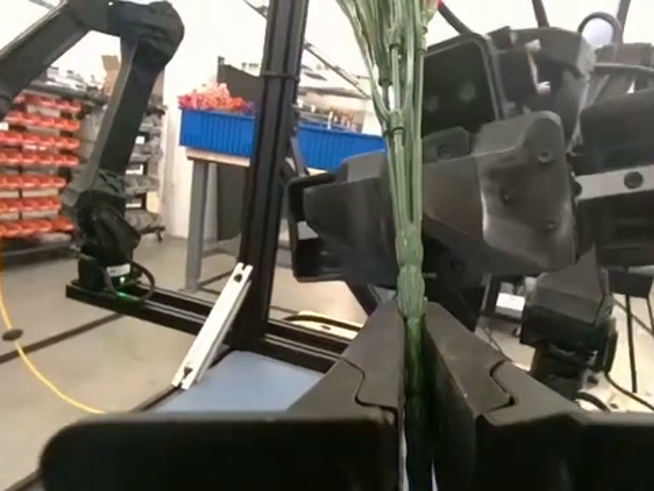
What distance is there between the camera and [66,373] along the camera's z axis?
1868 millimetres

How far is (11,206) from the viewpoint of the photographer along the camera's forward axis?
118.25 inches

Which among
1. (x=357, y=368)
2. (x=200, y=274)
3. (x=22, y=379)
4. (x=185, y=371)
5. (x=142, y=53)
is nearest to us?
(x=357, y=368)

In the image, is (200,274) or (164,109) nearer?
(200,274)

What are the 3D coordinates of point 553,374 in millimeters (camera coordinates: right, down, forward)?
(241, 137, 443)

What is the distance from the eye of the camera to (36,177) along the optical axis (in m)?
3.148

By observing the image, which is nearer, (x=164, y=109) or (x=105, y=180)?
(x=105, y=180)

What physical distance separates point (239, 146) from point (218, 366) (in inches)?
76.44

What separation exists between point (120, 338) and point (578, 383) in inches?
86.11

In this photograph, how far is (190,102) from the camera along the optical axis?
7.665 ft

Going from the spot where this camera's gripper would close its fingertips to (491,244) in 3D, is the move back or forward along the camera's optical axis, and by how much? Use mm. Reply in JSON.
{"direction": "forward", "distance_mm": 29}

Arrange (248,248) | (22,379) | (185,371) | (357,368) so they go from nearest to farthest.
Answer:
(357,368) → (185,371) → (248,248) → (22,379)

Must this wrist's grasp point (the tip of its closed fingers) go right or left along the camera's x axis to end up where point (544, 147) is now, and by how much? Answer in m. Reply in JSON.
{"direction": "right", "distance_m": 0.056}

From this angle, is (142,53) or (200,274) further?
(200,274)

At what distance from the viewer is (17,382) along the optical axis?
176.8cm

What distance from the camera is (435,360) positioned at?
0.251 feet

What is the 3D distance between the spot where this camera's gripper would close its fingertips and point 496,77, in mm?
138

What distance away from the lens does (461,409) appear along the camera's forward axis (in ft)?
0.208

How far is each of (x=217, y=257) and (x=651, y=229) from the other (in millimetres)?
3063

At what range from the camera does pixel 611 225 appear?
15.6 cm

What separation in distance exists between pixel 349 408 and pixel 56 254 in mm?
3734

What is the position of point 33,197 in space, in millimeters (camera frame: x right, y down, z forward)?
(-1970, -326, 3136)

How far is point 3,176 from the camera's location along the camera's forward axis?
2951 millimetres

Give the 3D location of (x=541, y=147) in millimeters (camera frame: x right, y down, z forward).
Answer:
(76, -34, 148)

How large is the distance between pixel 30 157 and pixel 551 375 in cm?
352.2

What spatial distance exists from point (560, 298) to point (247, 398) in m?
0.331

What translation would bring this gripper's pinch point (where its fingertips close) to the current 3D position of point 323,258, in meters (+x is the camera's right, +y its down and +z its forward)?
(-0.022, -0.012, 0.125)
